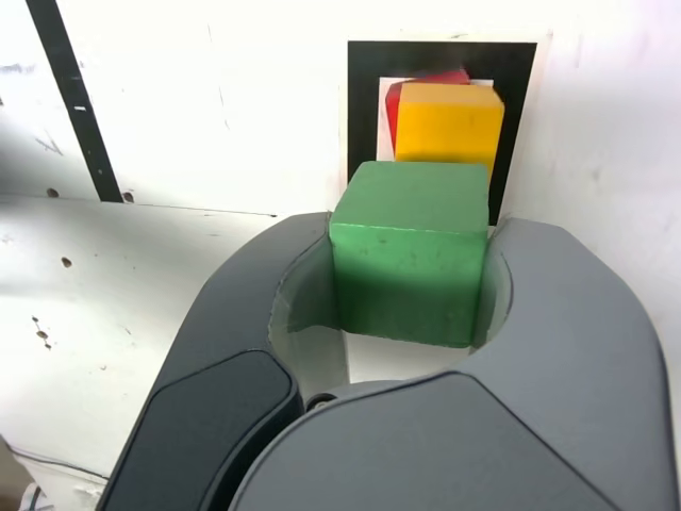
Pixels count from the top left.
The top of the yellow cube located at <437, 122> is 3.2 in above the tabletop.
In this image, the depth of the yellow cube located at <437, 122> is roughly 6.4 in.
